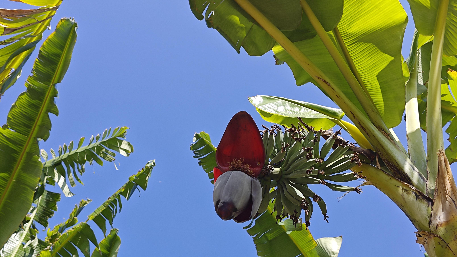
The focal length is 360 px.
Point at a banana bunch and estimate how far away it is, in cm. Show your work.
Pixel: (303, 169)
Endpoints: (258, 211), (350, 143)
Size in the image = √((350 − 258)² + (211 − 143)²) = 114 px
True size ≈ 34.9 cm
Distance = focal length × true size ÷ size in the image = 360 × 34.9 ÷ 114 = 110.2 cm
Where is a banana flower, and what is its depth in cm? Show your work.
Pixel: (238, 170)
Endpoints: (235, 221), (243, 111)
Size in the image = √((243 − 235)² + (221 − 111)²) = 110 px
True size ≈ 30.9 cm
Distance = focal length × true size ÷ size in the image = 360 × 30.9 ÷ 110 = 101.1 cm
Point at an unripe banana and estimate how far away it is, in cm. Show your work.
Pixel: (339, 177)
Endpoints: (317, 178), (358, 177)
Size in the image = √((358 − 317)² + (178 − 177)²) = 41 px
True size ≈ 12.4 cm
Distance = focal length × true size ÷ size in the image = 360 × 12.4 ÷ 41 = 108.9 cm
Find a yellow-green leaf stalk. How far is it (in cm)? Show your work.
Pixel: (414, 114)
Endpoints: (414, 33), (425, 177)
Size in the image = √((425 − 414)² + (177 − 33)²) = 144 px
True size ≈ 51.7 cm
Distance = focal length × true size ÷ size in the image = 360 × 51.7 ÷ 144 = 129.2 cm
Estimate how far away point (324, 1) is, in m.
1.23
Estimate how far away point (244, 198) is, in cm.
95.5
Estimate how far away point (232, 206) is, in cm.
93.9
